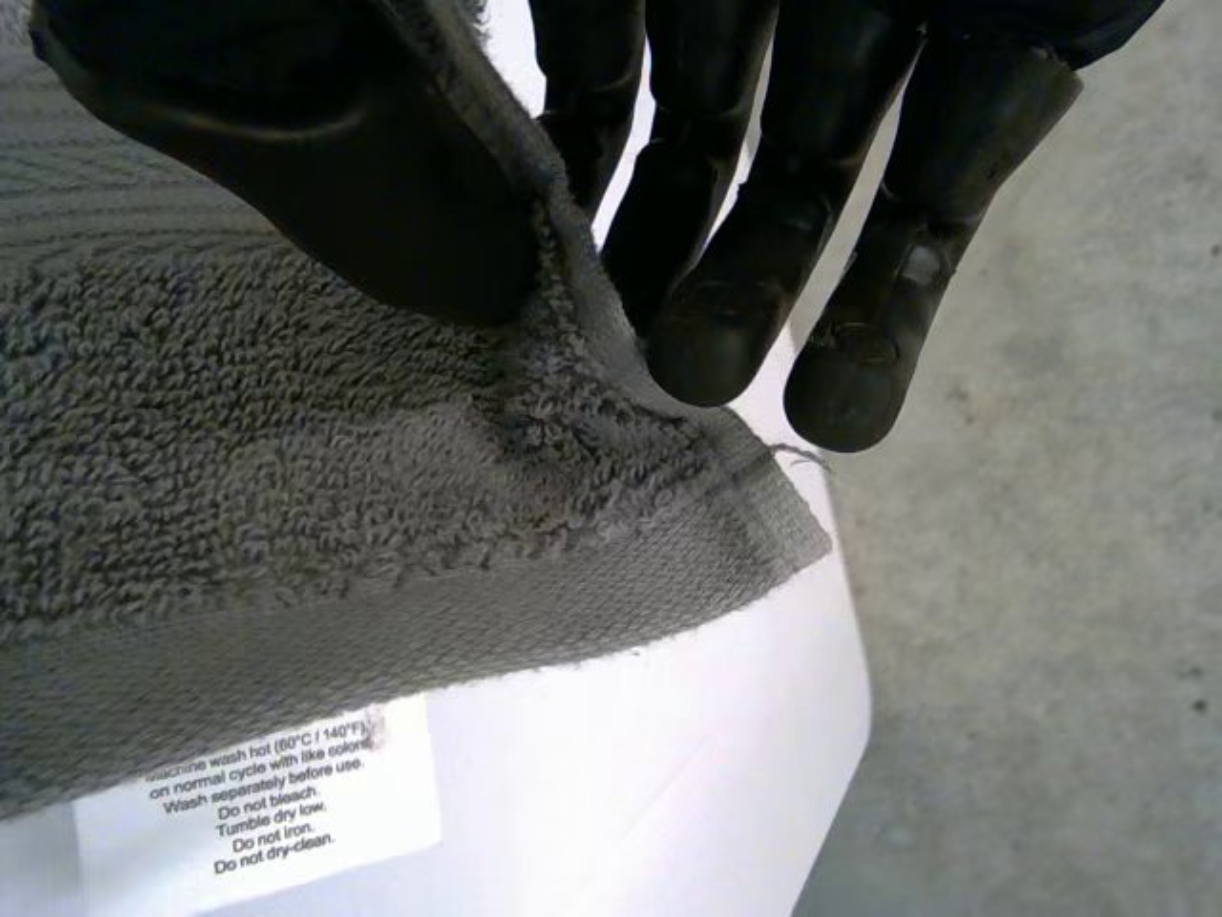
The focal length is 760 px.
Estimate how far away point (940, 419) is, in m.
0.54
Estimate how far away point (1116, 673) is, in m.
0.51
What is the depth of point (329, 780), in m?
0.18
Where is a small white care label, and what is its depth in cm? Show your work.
Location: (294, 807)
Endpoints: (83, 867), (432, 767)
Size in the image = √((432 - 83)² + (867 - 767)²) = 363 px
Physical size ≈ 8.5 cm
Distance from the camera = focal length · physical size / size in the image = 760 · 8.5 / 363 = 17.8 cm
